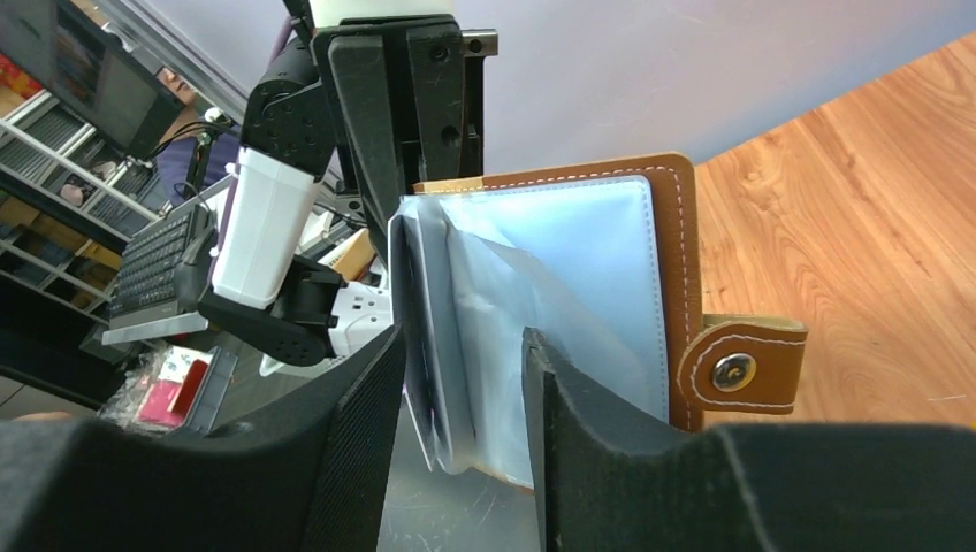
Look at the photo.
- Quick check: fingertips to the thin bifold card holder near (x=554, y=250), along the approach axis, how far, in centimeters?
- 1.4 centimeters
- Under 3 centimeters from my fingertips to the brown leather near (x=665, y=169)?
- no
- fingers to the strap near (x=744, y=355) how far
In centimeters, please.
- 7.8 centimeters
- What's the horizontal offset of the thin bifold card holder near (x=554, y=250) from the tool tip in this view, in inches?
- 1.0 inches to the right
